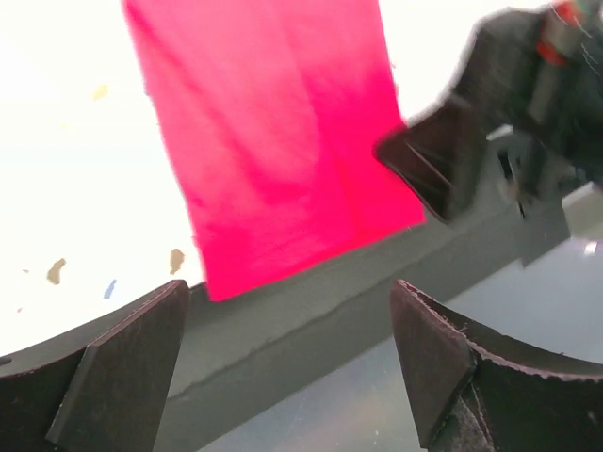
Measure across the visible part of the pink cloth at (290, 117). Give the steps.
Real span: about 18.0 cm
Edge pixels: (169, 151), (394, 89)
Span in pixels = sqrt((394 - 169)^2 + (151 - 89)^2) = 233 px
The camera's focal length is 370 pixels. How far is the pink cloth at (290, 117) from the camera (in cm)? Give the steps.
Distance from the camera = focal length * real span / span in pixels = 370 * 18.0 / 233 = 28.6 cm
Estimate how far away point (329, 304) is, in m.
0.288
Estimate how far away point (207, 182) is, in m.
0.256
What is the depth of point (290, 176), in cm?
26.9
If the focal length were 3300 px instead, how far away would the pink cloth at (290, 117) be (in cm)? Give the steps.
Distance from the camera = focal length * real span / span in pixels = 3300 * 18.0 / 233 = 254.9 cm
